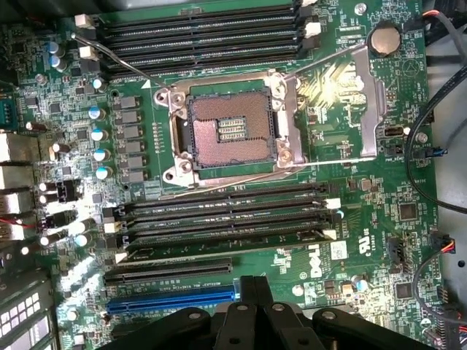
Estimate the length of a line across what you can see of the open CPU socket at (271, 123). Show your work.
Actual size ≈ 7.7 cm
Endpoints: (262, 71), (282, 178)
Size in the image = √((282 - 262)² + (178 - 71)²) = 109 px
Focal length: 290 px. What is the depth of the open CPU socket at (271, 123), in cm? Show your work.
Distance = focal length × actual size / size in the image = 290 × 7.7 / 109 = 20.5 cm
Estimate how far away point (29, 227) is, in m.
0.20
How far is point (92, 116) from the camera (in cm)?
19.5
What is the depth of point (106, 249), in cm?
20.8
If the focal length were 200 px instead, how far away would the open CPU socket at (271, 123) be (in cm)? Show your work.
Distance = focal length × actual size / size in the image = 200 × 7.7 / 109 = 14.1 cm
